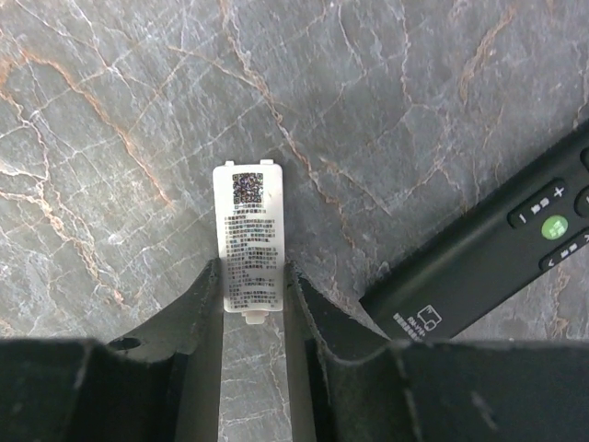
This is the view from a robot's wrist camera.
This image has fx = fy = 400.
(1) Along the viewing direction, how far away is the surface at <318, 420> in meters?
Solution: 0.064 m
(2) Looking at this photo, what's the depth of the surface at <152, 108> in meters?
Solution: 0.126 m
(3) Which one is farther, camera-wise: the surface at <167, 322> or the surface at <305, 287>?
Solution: the surface at <305, 287>
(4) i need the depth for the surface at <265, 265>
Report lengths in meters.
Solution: 0.146 m
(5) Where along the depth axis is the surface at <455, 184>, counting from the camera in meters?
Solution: 0.154 m
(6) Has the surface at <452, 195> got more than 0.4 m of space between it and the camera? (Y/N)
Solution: N
